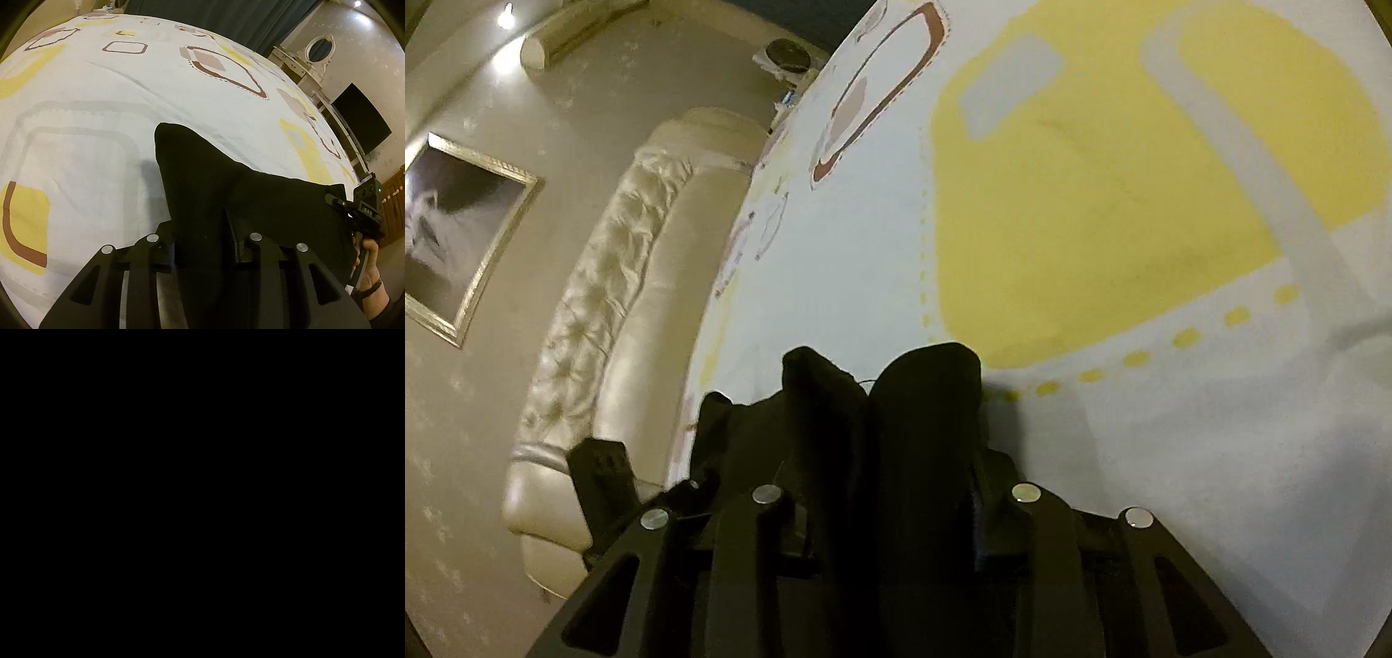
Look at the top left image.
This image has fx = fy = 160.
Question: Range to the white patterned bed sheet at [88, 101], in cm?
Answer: 14.2

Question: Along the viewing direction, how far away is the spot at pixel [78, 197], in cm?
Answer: 9.5

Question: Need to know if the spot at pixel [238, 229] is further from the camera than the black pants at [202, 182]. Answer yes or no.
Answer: No

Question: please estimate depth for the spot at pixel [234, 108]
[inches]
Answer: 10.2

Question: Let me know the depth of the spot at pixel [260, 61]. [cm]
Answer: 83.3

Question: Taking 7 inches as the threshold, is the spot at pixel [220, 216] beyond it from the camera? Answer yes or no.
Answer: No

